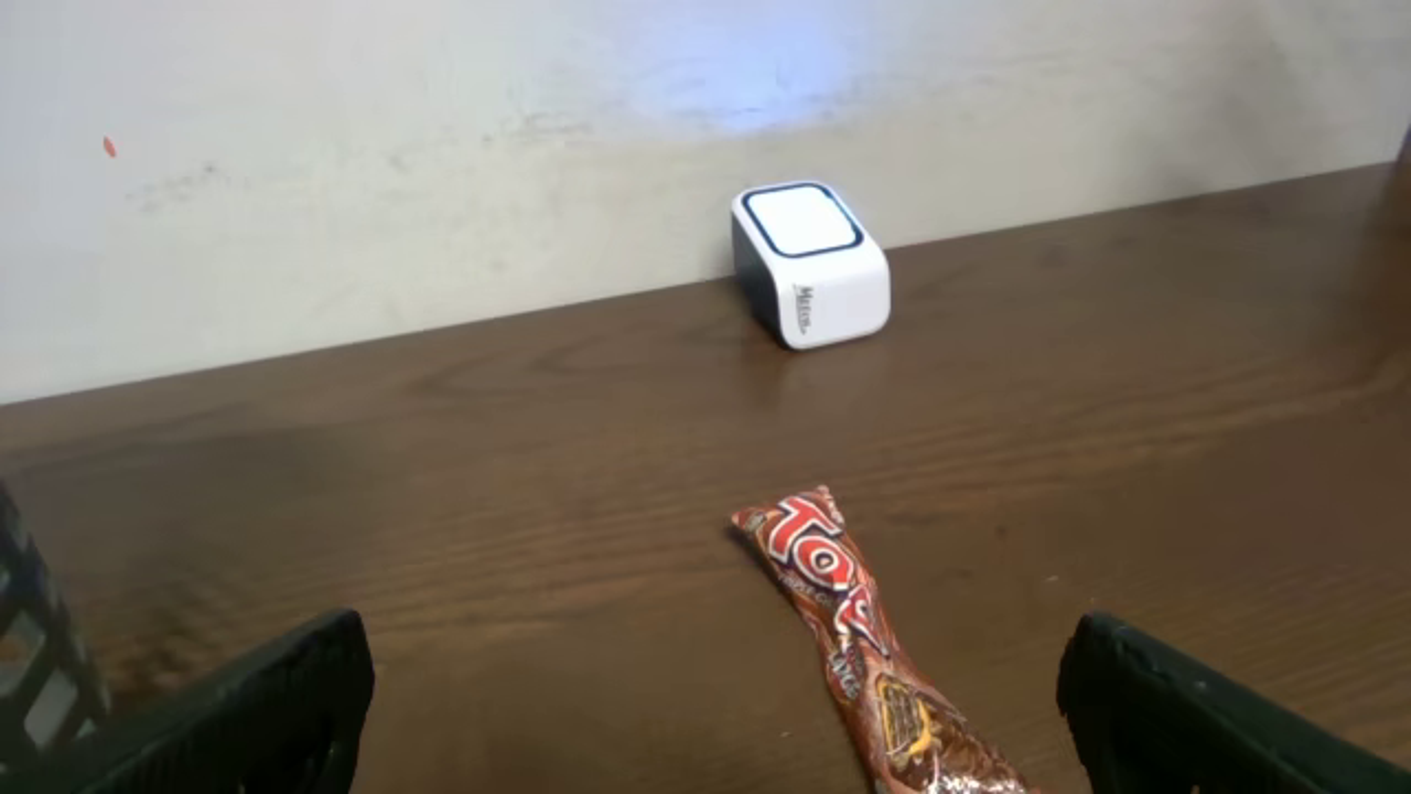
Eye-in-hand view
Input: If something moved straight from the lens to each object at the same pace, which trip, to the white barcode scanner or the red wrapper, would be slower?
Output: the white barcode scanner
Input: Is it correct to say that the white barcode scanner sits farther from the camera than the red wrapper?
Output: yes
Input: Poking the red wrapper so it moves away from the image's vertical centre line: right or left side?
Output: left
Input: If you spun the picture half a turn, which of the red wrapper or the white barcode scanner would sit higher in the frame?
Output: the red wrapper
